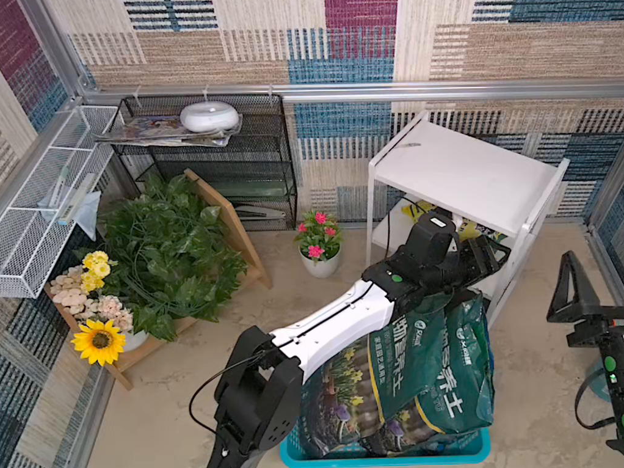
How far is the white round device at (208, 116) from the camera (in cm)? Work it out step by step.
True size ≈ 11.5 cm
Edge pixels: (178, 116), (239, 116)
Apparent size = 239 - 178 = 61 px
Focal length ≈ 460 px
Depth = focal length * true size / apparent size = 460 * 11.5 / 61 = 86.7 cm
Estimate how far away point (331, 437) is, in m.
0.77
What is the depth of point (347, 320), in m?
0.60
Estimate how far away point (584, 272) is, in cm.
49.5
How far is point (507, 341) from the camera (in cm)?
101.1
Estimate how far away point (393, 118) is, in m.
1.03
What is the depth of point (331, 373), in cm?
83.5
